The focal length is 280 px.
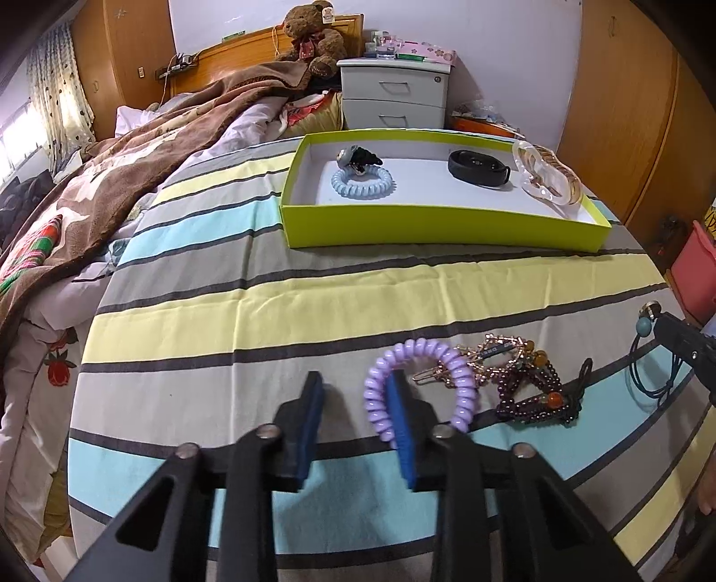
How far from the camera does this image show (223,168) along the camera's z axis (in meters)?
0.284

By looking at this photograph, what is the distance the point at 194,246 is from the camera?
0.193 meters

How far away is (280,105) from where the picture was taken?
72.0 centimetres

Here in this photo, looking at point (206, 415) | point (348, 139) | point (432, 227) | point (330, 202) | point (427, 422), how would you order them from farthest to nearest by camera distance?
point (348, 139)
point (330, 202)
point (432, 227)
point (206, 415)
point (427, 422)

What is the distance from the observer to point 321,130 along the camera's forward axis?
2.706ft

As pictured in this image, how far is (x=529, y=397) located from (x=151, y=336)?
229 mm

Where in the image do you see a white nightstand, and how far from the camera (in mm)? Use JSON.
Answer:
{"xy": [394, 91], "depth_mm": 751}

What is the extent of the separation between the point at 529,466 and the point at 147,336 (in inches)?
8.20

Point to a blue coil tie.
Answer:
(362, 181)

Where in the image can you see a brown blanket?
(90, 210)

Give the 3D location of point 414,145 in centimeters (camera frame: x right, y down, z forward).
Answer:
(6.5, -17.6, 25.5)

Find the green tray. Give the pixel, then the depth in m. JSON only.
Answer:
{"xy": [447, 228], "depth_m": 0.169}

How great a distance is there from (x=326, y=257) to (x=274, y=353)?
0.074 m

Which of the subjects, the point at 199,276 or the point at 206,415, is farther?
the point at 199,276

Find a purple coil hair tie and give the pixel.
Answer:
(418, 384)

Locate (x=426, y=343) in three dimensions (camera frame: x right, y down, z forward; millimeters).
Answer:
(35, 17, 130)

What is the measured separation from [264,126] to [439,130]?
52.9 cm

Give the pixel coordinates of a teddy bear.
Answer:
(313, 38)

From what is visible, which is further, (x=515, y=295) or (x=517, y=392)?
(x=515, y=295)

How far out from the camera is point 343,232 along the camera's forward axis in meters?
0.172

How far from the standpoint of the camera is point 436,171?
0.247m

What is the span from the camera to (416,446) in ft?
0.239

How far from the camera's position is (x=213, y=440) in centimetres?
11.1
